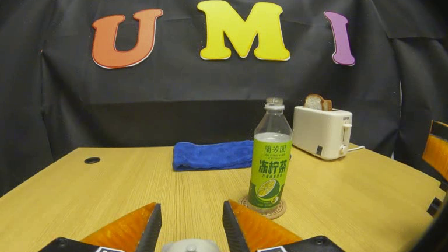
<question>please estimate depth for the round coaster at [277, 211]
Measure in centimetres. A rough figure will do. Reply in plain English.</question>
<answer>The depth is 27 cm.</answer>
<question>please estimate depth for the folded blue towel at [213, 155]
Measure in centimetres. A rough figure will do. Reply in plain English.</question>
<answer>The depth is 51 cm.</answer>
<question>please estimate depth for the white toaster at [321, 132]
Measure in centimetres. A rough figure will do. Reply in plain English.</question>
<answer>The depth is 49 cm.</answer>
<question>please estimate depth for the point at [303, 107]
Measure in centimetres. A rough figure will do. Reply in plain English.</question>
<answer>The depth is 60 cm.</answer>
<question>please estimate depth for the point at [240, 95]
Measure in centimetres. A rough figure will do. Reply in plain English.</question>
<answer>The depth is 63 cm.</answer>
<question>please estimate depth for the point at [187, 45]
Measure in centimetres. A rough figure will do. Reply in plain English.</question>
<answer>The depth is 60 cm.</answer>
